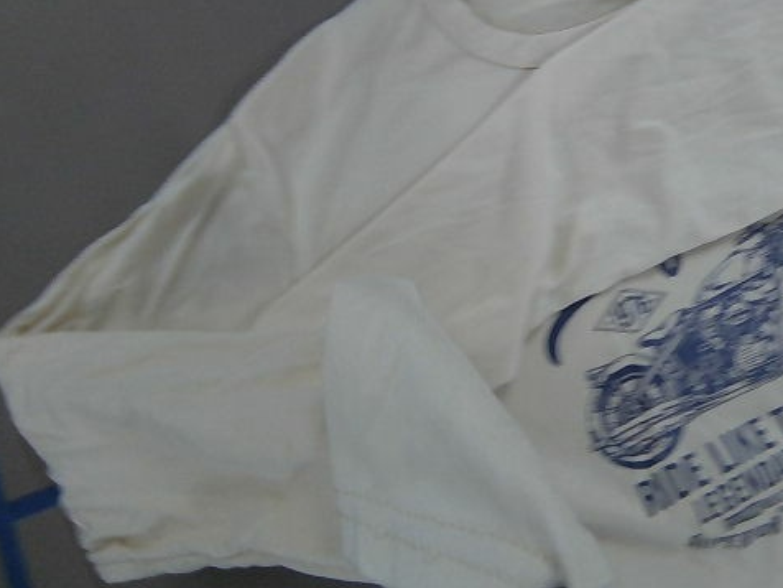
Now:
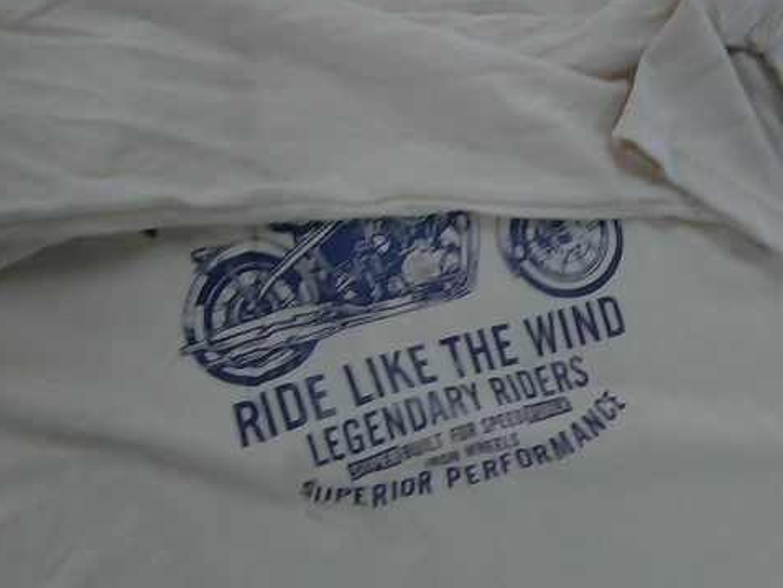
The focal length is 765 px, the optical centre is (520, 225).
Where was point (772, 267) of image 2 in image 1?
out of view
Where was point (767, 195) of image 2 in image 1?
out of view
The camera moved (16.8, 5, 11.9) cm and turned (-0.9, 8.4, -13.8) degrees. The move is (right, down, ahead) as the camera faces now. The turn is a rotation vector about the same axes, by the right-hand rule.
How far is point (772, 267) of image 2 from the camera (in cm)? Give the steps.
Match in image 1: out of view, so can't triangulate
Depth: about 33.4 cm
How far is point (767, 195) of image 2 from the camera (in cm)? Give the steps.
Match in image 1: out of view, so can't triangulate
Depth: about 33.6 cm
